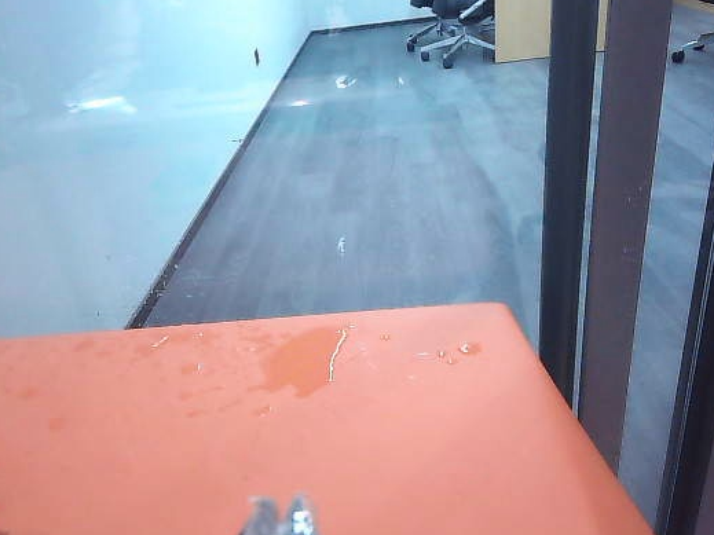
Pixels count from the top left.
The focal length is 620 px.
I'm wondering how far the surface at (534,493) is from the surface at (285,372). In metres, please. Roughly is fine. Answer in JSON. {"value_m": 0.20}
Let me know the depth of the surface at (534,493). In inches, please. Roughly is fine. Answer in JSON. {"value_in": 14}
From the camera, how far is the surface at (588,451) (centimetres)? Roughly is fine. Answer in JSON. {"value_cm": 37}
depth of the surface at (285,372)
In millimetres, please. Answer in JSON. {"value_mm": 462}
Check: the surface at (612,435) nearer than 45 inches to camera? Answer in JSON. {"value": true}
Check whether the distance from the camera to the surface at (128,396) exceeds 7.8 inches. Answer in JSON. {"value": true}
